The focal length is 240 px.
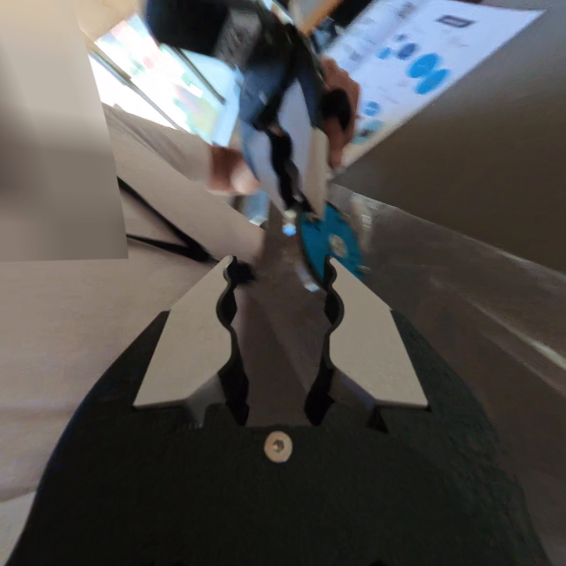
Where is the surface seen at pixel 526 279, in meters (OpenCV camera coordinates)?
(0.151, -0.002, 0.147)

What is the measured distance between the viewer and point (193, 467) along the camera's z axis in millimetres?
46

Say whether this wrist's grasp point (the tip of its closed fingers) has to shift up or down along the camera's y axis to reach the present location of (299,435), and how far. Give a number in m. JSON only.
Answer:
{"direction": "down", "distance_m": 0.048}

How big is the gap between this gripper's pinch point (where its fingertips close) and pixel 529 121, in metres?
0.228

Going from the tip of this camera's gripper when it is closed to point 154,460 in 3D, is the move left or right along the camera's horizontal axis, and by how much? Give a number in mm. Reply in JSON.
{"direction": "left", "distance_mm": 25}

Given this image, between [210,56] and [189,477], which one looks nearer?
[189,477]

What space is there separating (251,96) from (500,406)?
0.931 ft

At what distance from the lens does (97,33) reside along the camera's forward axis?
73.26 inches

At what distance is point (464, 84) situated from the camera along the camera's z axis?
245mm

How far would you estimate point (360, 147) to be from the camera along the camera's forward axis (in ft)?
1.017

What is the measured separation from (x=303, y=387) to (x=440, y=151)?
0.843ft

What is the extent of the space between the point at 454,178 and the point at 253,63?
199mm

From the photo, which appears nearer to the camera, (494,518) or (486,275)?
(494,518)

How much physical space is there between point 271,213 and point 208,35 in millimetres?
225

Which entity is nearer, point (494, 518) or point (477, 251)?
point (494, 518)

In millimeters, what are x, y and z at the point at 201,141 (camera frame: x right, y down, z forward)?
(-141, -246, 412)

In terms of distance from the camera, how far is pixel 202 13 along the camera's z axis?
158 mm

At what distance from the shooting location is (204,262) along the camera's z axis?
30.4 cm

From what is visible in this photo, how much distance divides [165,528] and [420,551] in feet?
0.136

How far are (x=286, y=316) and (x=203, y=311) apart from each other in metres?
0.177

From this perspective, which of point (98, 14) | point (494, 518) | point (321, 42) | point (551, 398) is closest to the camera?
point (494, 518)

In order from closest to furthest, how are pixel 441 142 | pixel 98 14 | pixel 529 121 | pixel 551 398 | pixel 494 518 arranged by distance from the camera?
pixel 494 518
pixel 551 398
pixel 529 121
pixel 441 142
pixel 98 14

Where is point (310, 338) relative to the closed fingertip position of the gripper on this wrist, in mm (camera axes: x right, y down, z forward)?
(28, 69, 77)

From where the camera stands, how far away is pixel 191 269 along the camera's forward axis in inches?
11.28

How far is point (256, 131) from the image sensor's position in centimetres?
21.1

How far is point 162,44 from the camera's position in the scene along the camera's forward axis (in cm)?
16.2

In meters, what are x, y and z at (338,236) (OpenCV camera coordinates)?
(0.047, -0.039, 0.199)
